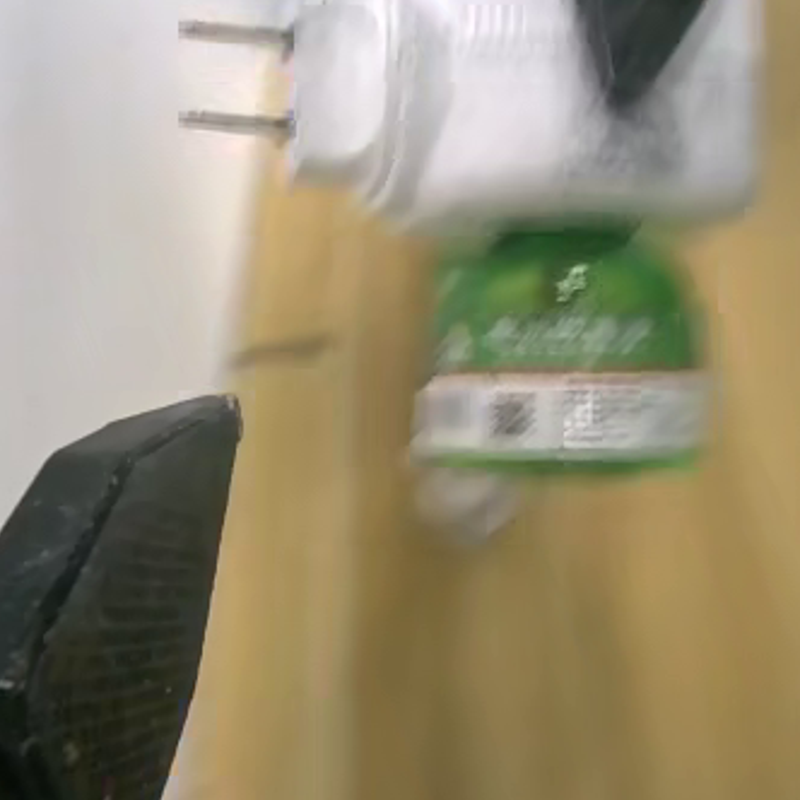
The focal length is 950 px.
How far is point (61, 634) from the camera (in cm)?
6.1
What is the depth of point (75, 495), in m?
0.071
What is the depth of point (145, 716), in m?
0.073
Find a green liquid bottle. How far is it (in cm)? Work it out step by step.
Location: (565, 326)
Edge pixels: (560, 230), (560, 473)
Apparent size = 473 - 230 = 243 px
True size: about 3.5 cm
Distance = focal length * true size / apparent size = 950 * 3.5 / 243 = 13.7 cm
